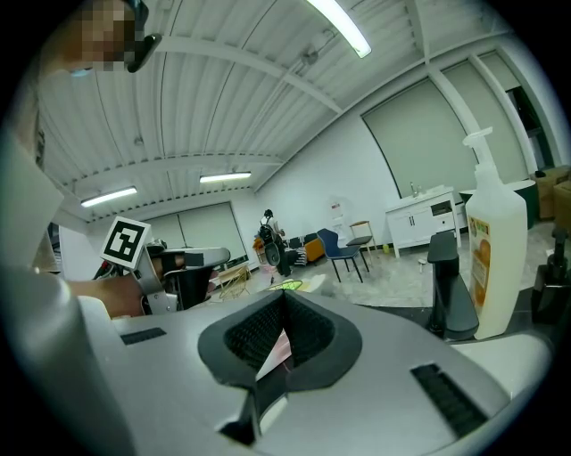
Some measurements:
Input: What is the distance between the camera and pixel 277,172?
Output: It's about 397.0 centimetres away.
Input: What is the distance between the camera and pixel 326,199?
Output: It's about 302.5 centimetres away.
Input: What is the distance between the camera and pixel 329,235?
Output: It's about 205.2 centimetres away.
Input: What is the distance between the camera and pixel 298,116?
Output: It's about 217.5 centimetres away.
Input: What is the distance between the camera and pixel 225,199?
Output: It's about 430.2 centimetres away.
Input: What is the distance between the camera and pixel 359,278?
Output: It's about 160.1 centimetres away.
